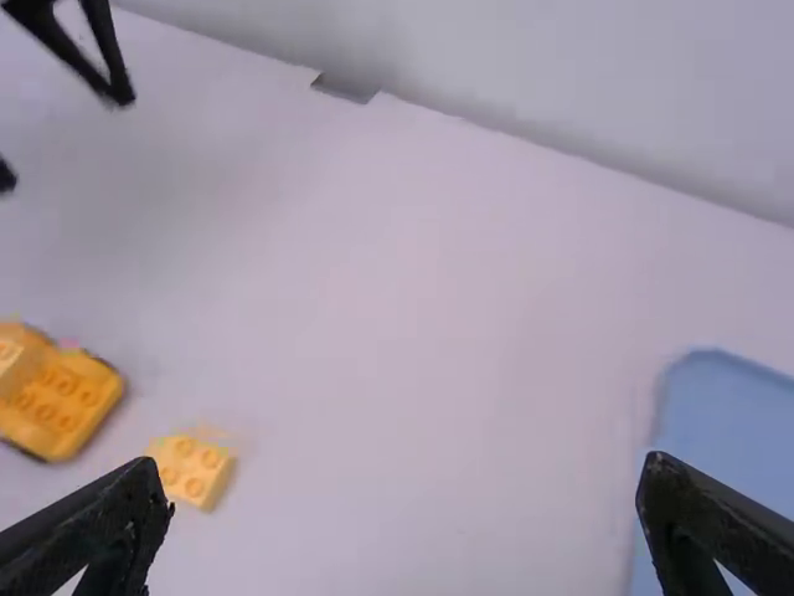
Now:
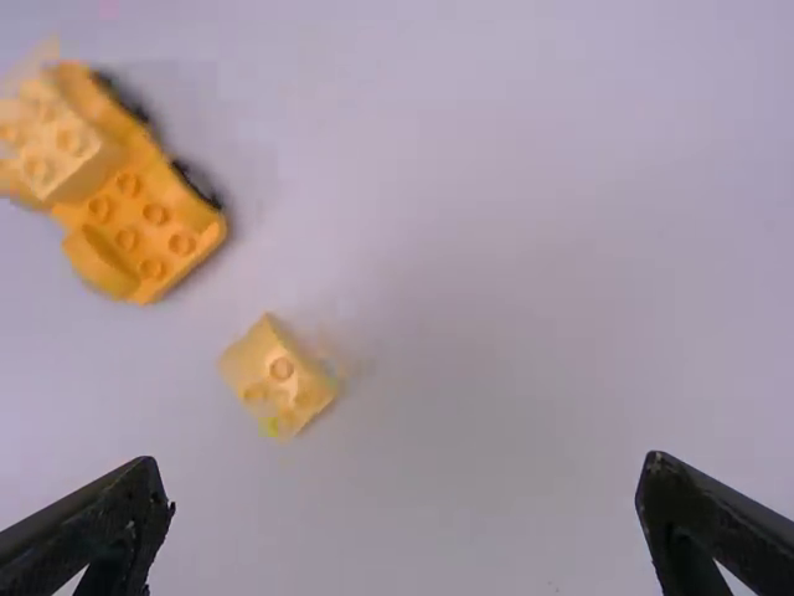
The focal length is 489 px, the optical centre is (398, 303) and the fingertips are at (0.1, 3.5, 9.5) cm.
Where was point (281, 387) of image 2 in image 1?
[189, 460]
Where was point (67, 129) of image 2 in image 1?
[1, 345]
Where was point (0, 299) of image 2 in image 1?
out of view
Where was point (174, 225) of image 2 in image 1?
[81, 388]
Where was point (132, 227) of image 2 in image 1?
[48, 404]
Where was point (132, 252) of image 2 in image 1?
[50, 419]
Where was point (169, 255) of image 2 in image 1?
[80, 410]
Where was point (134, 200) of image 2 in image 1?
[49, 385]
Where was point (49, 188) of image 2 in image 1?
out of view
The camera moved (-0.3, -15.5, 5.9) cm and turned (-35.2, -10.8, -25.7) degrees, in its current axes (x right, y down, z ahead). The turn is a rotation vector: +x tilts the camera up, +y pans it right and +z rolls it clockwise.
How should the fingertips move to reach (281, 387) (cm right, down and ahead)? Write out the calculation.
Match in image 1: (189, 460)
Lens distortion: small
Corrected for the turn = (189, 460) rotated by (35.2, 10.8, 25.7) degrees = (306, 73)
Parallax in y = 73 − 387 = -314 px
Pixels from centre = 73 − 303 = -230 px
Depth = (focal length × move down − pixels from centre × move ahead) ÷ parallax = (489 × (-15.5) − (-230) × 5.9) ÷ (-314) = (-7579.5 − (-1357)) ÷ (-314) = -6222.5 ÷ (-314) = 19.8 cm
Right of the camera = (x − centre x) × depth ÷ focal length = (281 − 398) × 19.8 ÷ 489 = -4.7 cm
Down from the camera = (y − centre y) × depth ÷ focal length = (387 − 303) × 19.8 ÷ 489 = 3.4 cm
From the fingertips = (right, down, depth) − fingertips = (-4.7, 3.4, 19.8) − (0.1, 3.5, 9.5) = (-4.8, -0.1, 10.3) cm
Between the fingers? no
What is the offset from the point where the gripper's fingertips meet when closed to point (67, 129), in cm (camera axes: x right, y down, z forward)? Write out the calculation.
Match in image 1: (1, 345)
Lens distortion: small
Corrected for the turn = (1, 345) rotated by (35.2, 10.8, 25.7) degrees = (150, -151)
Parallax in y = -151 − 129 = -280 px
Pixels from centre = -151 − 303 = -454 px
Depth = (focal length × move down − pixels from centre × move ahead) ÷ parallax = (489 × (-15.5) − (-454) × 5.9) ÷ (-280) = (-7579.5 − (-2678.6)) ÷ (-280) = -4900.9 ÷ (-280) = 17.5 cm
Right of the camera ≈ -12.0 cm
Down from the camera ≈ -6.3 cm
From the fingertips = (right, down, depth) − fingertips = (-12.0, -6.3, 17.5) − (0.1, 3.5, 9.5) = (-12.1, -9.8, 8.0) cm
Between the fingers? no
